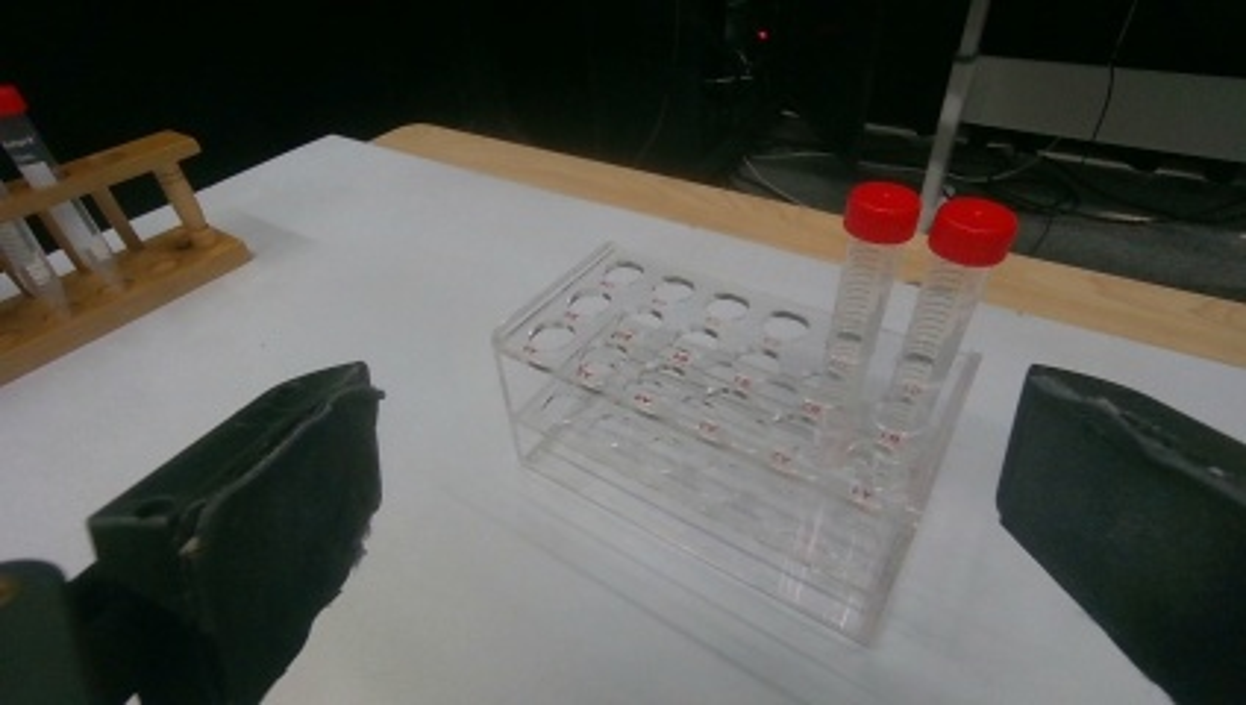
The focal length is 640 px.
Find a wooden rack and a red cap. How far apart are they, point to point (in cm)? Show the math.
Wooden rack: pixel (171, 262), depth ≈ 41.5 cm
Red cap: pixel (886, 204), depth ≈ 18.5 cm
Gap in the image plane ≈ 37.2 cm
Depth gap = 41.5 - 18.5 = 23.0 cm
Straight-line distance = sqrt(gap in the image plane^2 + depth gap^2) = sqrt(37.2^2 + 23.0^2) = 43.7 cm
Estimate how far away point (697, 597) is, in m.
0.23
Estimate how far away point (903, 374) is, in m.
0.21
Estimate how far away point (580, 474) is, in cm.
27.6
